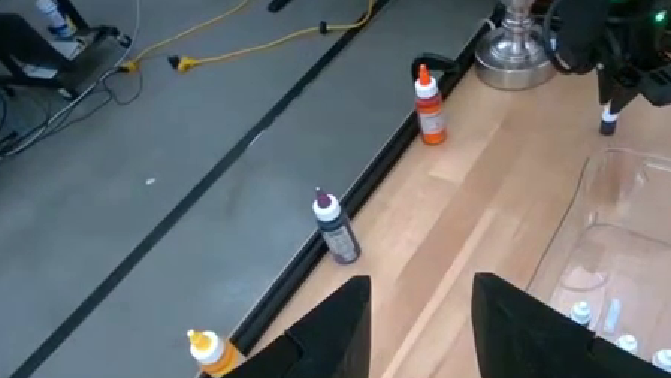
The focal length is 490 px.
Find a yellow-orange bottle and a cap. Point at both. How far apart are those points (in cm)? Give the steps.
Yellow-orange bottle: pixel (426, 87), depth: about 61.2 cm
Cap: pixel (665, 353), depth: about 44.0 cm
Offset in the image plane: about 35.2 cm
Depth offset = 61.2 - 44.0 = 17.2 cm
Distance = sqrt(offset in the image plane^2 + depth offset^2) = sqrt(35.2^2 + 17.2^2) = 39.2 cm
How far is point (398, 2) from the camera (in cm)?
280.4
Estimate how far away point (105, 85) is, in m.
2.88
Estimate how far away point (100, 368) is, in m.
1.59
